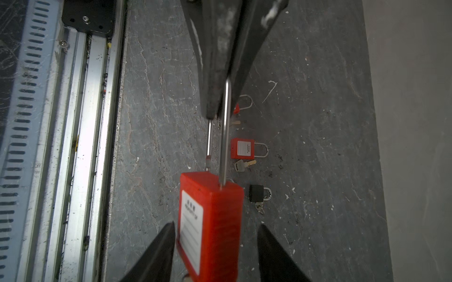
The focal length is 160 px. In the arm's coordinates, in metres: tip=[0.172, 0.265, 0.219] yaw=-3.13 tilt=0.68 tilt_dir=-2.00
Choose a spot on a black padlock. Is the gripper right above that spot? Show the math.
Black padlock: pixel (256, 189)
Spot straight below the gripper: (214, 231)
Gap right in the image ≈ 0.161 m
Gap up in the image ≈ -0.013 m, ignoring height (the point only appears above the landing spot because of the viewpoint)
Image right, in the arm's axes = (cos(yaw), sin(yaw)) = (cos(-3.13), sin(-3.13)) = (-1.000, -0.012)
Image up, in the arm's axes = (-sin(yaw), cos(yaw)) = (0.012, -1.000)
Move = gap right × image right + gap up × image up = 0.161 × (-1.000, -0.012) + (-0.013) × (0.012, -1.000) = (-0.161, 0.011) m
Goal = tip + move = (0.172, 0.265) + (-0.161, 0.011) = (0.011, 0.276) m
Length of the move = √((-0.161)² + 0.011²) = 0.161 m
Lined up (within 0.02 m)? 0.161 ≥ 0.02, so no
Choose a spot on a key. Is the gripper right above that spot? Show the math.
Key: pixel (240, 165)
Spot straight below the gripper: (214, 231)
Gap right in the image ≈ 0.129 m
Gap up in the image ≈ 0.035 m
Image right, in the arm's axes = (cos(yaw), sin(yaw)) = (cos(-3.13), sin(-3.13)) = (-1.000, -0.012)
Image up, in the arm's axes = (-sin(yaw), cos(yaw)) = (0.012, -1.000)
Move = gap right × image right + gap up × image up = 0.129 × (-1.000, -0.012) + 0.035 × (0.012, -1.000) = (-0.129, -0.037) m
Goal = tip + move = (0.172, 0.265) + (-0.129, -0.037) = (0.043, 0.228) m
Length of the move = √((-0.129)² + (-0.037)²) = 0.134 m
Lined up (within 0.02 m)? 0.134 ≥ 0.02, so no
